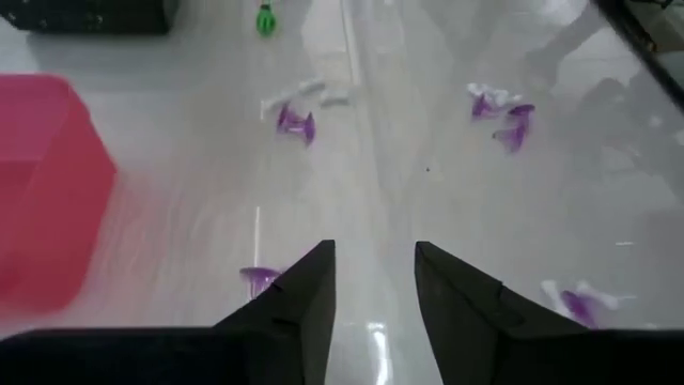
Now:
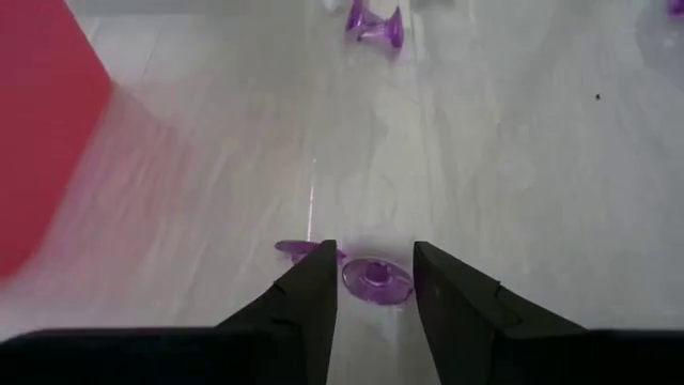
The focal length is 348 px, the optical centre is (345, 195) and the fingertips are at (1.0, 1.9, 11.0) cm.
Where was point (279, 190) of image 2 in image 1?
[240, 235]
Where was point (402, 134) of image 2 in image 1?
[315, 191]
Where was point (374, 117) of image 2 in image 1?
[297, 180]
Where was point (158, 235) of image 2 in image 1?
[161, 272]
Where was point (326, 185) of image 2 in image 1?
[270, 229]
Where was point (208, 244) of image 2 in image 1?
[196, 275]
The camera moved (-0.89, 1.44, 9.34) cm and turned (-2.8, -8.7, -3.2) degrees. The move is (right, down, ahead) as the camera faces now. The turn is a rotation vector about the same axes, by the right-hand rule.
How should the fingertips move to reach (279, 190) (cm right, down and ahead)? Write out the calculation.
Match in image 1: (240, 235)
Lens distortion: small
With the camera's turn undone = (240, 235) rotated by (2.8, 8.7, 3.2) degrees = (294, 213)
Shift in y = 213 - 190 = 23 px
Pixels from centre = 213 - 195 = 18 px
Depth = (focal length × move down - pixels from centre × move ahead) / shift = (348 × 1.44 - 18 × 9.34) / 23 = (501.12 - 168.12) / 23 = 333 / 23 = 14.5 cm
Right of the camera = (x - centre x) × depth / focal length = (279 - 345) × 14.5 / 348 = -2.8 cm
Down from the camera = (y - centre y) × depth / focal length = (190 - 195) × 14.5 / 348 = -0.2 cm
Offset = (right, down, depth) - fingertips = (-2.8, -0.2, 14.5) - (1.0, 1.9, 11.0) = (-3.8, -2.1, 3.5) cm
Would closing now pinch that exact spot? no
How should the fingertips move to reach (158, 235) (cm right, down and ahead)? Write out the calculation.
Match in image 1: (161, 272)
Lens distortion: small
With the camera's turn undone = (161, 272) rotated by (2.8, 8.7, 3.2) degrees = (222, 242)
Shift in x = 222 - 158 = 64 px
Pixels from centre = 222 - 345 = -123 px
Depth = (focal length × move right - pixels from centre × move ahead) / shift = (348 × (-0.89) - (-123) × 9.34) / 64 = (-309.72 - (-1148.82)) / 64 = 839.1 / 64 = 13.1 cm
Right of the camera = (x - centre x) × depth / focal length = (158 - 345) × 13.1 / 348 = -7.0 cm
Down from the camera = (y - centre y) × depth / focal length = (235 - 195) × 13.1 / 348 = 1.5 cm
Offset = (right, down, depth) - fingertips = (-7.0, 1.5, 13.1) - (1.0, 1.9, 11.0) = (-8.0, -0.4, 2.1) cm
Would closing now pinch that exact spot? no
